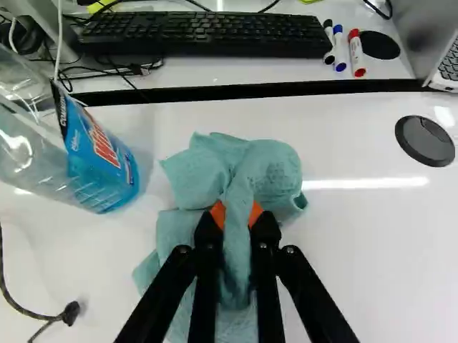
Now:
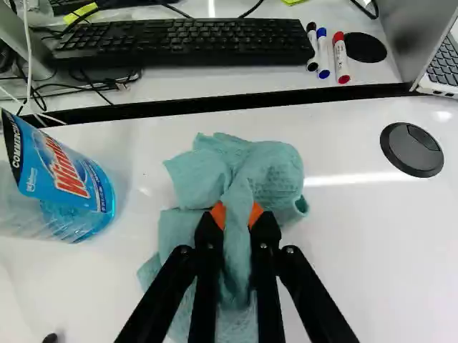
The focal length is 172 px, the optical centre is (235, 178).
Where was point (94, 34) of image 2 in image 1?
[119, 22]
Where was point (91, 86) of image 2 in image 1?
[116, 71]
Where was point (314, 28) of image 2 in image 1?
[331, 25]
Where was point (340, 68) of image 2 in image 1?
[356, 62]
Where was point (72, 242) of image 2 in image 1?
[98, 212]
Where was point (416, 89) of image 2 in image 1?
[428, 85]
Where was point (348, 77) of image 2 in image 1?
[363, 71]
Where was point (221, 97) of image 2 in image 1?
[241, 85]
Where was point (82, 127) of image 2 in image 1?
[107, 109]
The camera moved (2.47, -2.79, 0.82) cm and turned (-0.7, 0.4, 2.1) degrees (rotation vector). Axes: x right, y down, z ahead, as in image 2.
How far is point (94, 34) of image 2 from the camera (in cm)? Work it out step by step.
Match in image 1: (119, 22)
Lens distortion: too large to triangulate
Depth ≈ 29.2 cm
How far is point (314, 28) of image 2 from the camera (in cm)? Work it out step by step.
Match in image 1: (331, 25)
Lens distortion: too large to triangulate
Depth ≈ 31.3 cm
